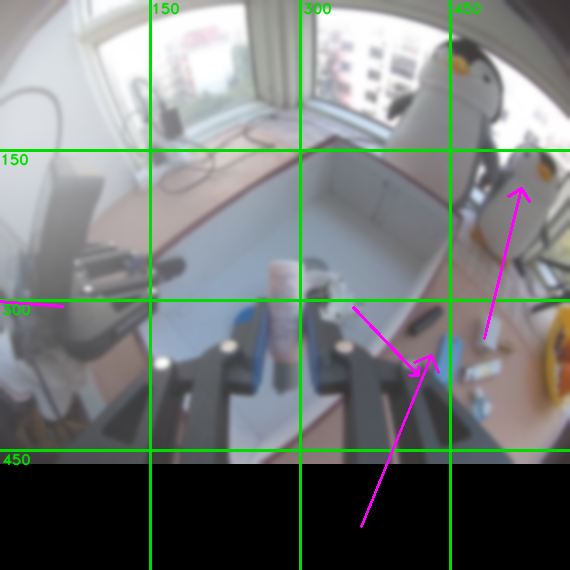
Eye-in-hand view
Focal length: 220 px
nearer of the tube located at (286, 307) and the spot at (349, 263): tube located at (286, 307)
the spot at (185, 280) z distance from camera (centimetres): 23
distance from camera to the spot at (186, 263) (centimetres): 21
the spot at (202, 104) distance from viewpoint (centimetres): 44
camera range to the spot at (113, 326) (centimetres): 9
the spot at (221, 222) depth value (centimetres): 21
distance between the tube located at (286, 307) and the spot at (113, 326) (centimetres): 10
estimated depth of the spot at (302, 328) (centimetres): 11
